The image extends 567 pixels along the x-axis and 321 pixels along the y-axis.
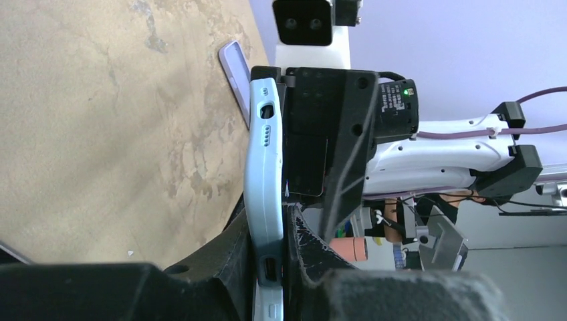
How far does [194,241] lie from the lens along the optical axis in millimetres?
344

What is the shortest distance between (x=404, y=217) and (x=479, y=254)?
8.762 feet

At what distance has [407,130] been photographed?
276mm

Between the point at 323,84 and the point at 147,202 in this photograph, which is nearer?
the point at 323,84

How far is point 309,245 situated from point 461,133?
0.338m

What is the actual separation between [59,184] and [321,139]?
19.8cm

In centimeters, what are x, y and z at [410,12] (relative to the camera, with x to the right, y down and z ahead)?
(25.1, -30.7, 57.9)

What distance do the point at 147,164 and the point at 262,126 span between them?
0.742ft

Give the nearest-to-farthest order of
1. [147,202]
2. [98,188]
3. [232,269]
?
1. [232,269]
2. [98,188]
3. [147,202]

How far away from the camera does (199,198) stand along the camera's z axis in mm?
363

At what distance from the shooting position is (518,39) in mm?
564

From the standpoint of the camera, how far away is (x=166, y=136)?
0.322 meters

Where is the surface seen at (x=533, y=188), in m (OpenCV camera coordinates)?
(0.631, 0.064, 0.730)

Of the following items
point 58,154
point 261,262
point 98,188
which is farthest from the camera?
point 98,188

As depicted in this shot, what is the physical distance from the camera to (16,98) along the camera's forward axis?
0.630 ft

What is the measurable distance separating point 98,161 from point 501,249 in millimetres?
3619

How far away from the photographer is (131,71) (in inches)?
11.25

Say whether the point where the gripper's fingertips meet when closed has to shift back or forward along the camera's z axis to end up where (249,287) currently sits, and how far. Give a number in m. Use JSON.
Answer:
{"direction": "back", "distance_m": 0.057}

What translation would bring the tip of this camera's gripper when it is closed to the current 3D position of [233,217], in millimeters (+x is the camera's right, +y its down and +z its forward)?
(-74, 56, 287)

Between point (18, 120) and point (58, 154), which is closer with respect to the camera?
point (18, 120)

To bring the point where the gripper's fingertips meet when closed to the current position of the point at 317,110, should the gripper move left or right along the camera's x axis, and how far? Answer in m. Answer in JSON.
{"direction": "right", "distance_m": 0.030}

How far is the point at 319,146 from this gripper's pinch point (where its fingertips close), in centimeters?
8.9

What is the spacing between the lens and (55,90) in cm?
21.6

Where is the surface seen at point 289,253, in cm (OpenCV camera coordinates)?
(0.0, 2.7, 8.6)

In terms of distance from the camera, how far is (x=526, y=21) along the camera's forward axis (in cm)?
54.5

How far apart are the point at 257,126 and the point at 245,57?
45.3cm

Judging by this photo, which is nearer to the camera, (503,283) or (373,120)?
(373,120)
